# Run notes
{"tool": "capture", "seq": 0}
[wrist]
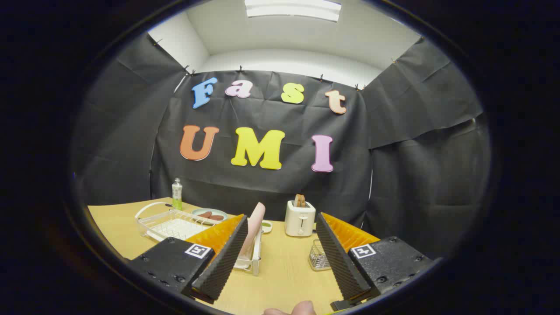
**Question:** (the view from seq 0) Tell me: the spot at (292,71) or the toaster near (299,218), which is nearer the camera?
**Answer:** the toaster near (299,218)

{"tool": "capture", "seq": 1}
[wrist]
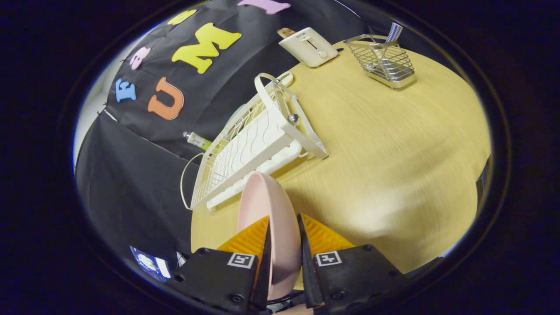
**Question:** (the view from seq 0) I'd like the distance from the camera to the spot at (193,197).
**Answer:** 81.2 centimeters

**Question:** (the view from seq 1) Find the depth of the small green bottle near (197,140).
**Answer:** 57.4 centimeters

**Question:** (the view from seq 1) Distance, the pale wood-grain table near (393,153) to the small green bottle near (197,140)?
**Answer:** 70.7 centimeters

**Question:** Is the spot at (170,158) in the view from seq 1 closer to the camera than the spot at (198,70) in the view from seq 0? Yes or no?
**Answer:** yes

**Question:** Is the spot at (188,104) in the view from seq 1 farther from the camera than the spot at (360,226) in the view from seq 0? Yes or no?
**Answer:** no

